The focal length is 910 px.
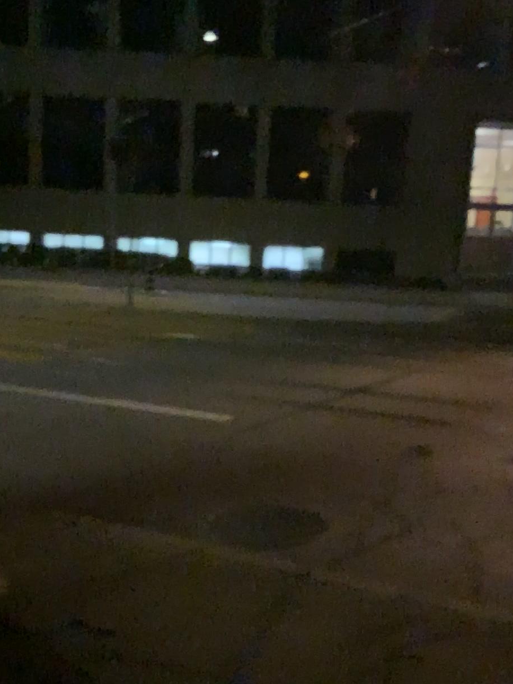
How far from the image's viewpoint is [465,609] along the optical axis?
3.85 metres

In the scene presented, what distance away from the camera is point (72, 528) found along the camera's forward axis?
4624 mm

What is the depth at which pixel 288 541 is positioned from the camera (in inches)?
183

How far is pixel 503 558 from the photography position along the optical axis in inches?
185

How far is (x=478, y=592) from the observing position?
13.5ft

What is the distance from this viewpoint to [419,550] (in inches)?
186

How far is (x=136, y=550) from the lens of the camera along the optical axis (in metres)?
4.33

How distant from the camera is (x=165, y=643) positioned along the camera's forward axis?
10.5ft

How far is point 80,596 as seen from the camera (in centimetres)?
367

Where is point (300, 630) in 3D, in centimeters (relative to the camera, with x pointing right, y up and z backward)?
(17, -110, -341)
